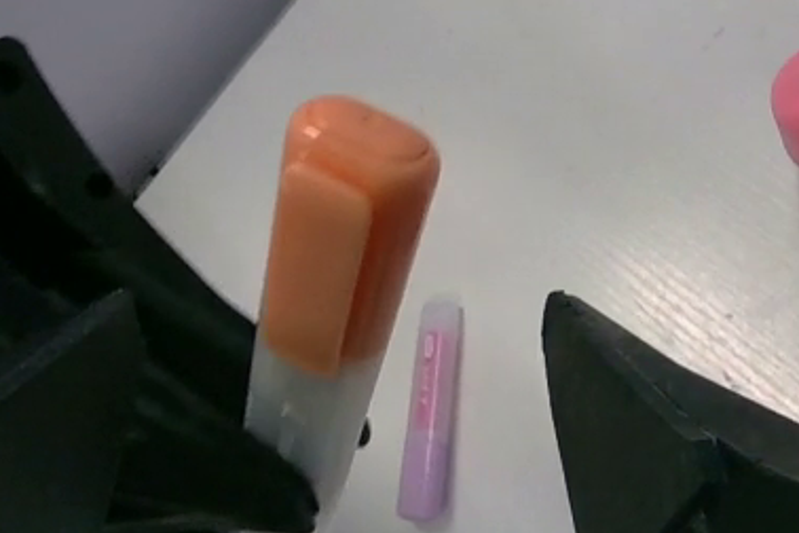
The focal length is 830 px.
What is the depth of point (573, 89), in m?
0.477
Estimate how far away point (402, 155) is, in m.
0.120
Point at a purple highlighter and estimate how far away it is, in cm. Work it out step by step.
Pixel: (425, 468)
Edge pixels: (421, 521), (443, 298)
Span in the image = sqrt((443 - 421)^2 + (521 - 298)^2) = 224 px
Real span ≈ 11.9 cm
Distance from the camera = focal length * real span / span in the image = 830 * 11.9 / 224 = 44.1 cm
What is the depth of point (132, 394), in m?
0.143
